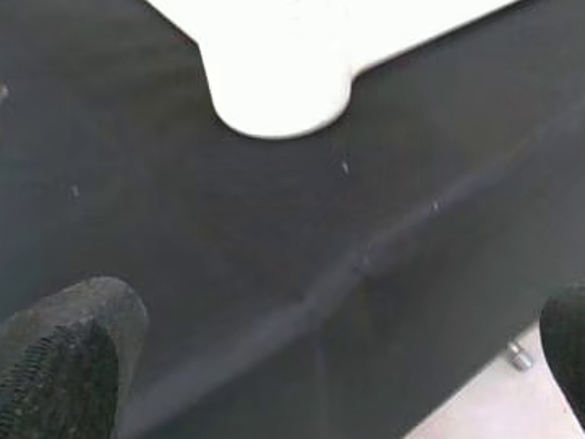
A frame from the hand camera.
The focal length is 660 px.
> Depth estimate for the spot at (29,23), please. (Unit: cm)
About 31.8 centimeters.
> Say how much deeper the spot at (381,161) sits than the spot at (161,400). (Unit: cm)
About 5.7 centimeters.
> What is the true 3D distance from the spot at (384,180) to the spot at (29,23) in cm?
About 19.9 centimeters.
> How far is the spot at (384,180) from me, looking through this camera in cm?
About 22.8 centimeters.
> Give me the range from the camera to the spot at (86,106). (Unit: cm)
About 26.8 centimeters.
